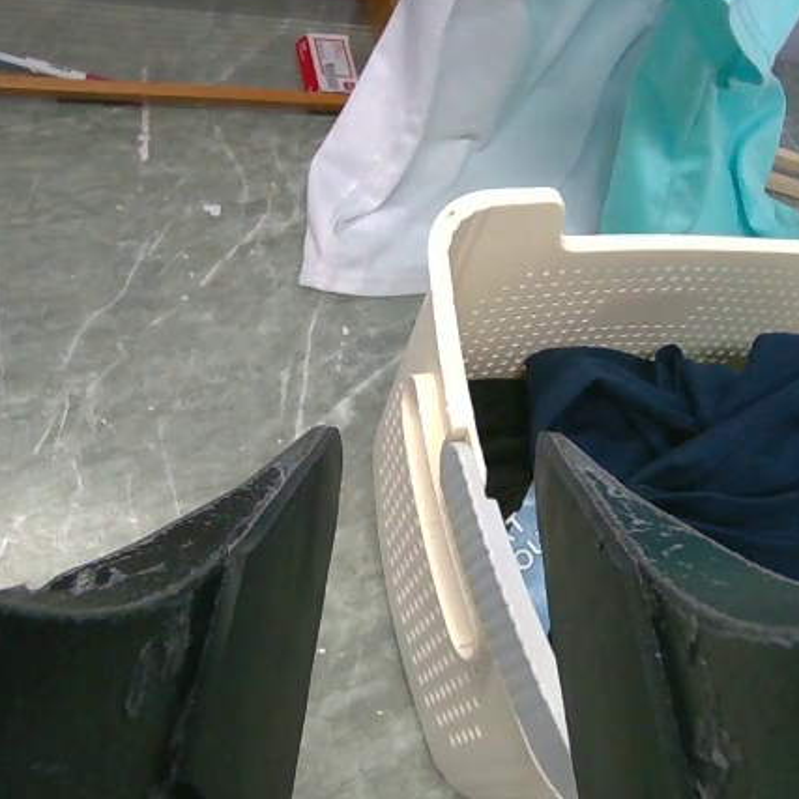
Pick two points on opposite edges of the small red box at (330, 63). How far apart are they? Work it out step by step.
Actual size: about 4.4 cm
Edges: (300, 63), (352, 63)
Size in pixels = 352 - 300 = 52 px
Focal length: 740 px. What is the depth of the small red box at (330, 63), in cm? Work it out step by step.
Distance from the camera = focal length * actual size / size in pixels = 740 * 4.4 / 52 = 62.6 cm
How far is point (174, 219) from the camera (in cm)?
51.5
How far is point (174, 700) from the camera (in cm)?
6.2
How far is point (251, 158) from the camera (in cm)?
56.8
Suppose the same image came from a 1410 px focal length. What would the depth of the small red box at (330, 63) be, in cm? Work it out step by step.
Distance from the camera = focal length * actual size / size in pixels = 1410 * 4.4 / 52 = 119.3 cm
